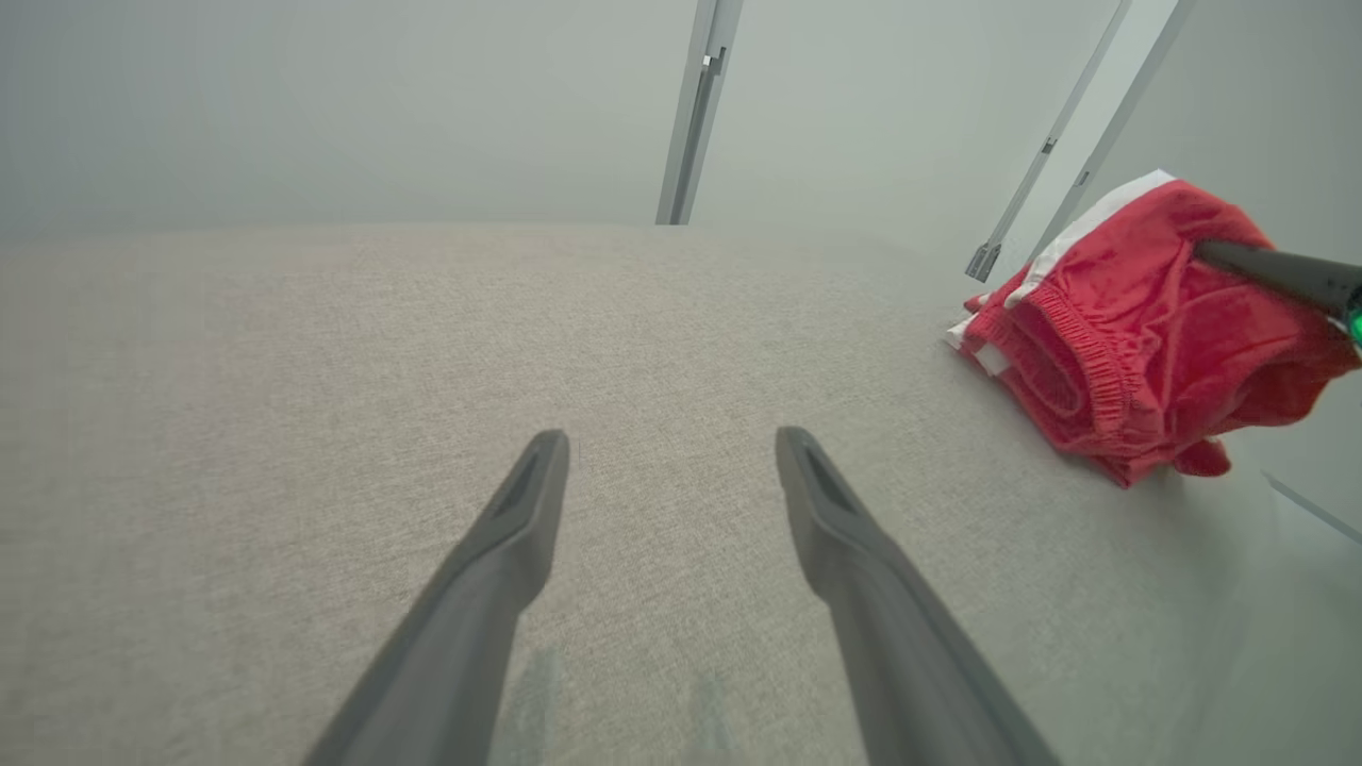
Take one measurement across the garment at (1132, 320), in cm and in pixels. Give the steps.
Physical size: about 14.4 cm
Edges: (1061, 233), (1224, 432)
Size in the image = sqrt((1224 - 1061)^2 + (432 - 233)^2) = 257 px
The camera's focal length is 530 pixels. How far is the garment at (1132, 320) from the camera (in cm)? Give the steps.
Distance = focal length * physical size / size in the image = 530 * 14.4 / 257 = 29.7 cm
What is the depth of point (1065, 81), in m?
1.085
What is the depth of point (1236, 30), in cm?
95.8
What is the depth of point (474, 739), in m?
0.063
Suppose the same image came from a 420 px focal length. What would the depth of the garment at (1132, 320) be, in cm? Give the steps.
Distance = focal length * physical size / size in the image = 420 * 14.4 / 257 = 23.5 cm
